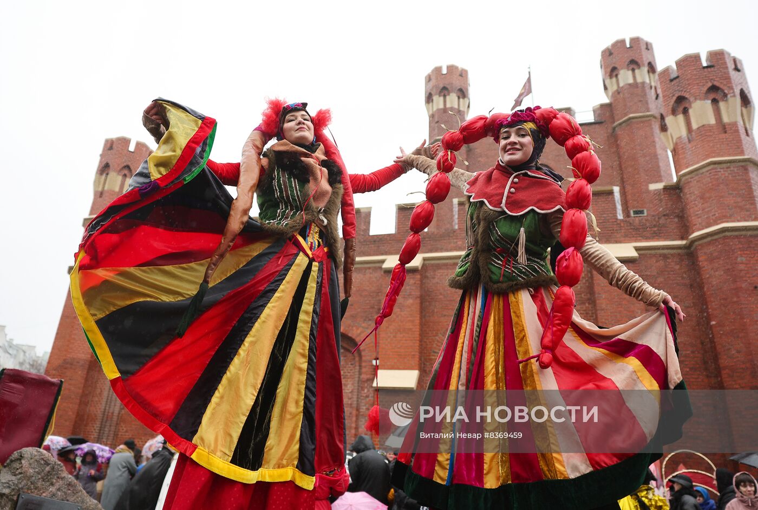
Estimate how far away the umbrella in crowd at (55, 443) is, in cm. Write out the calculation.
Edges: (45, 438), (71, 445)
Physical size ≈ 35.9 cm
Size in the image = √((71 − 45)² + (445 − 438)²) = 27 px
Focal length ≈ 520 px
Distance = focal length × physical size ÷ size in the image = 520 × 35.9 ÷ 27 = 691.4 cm
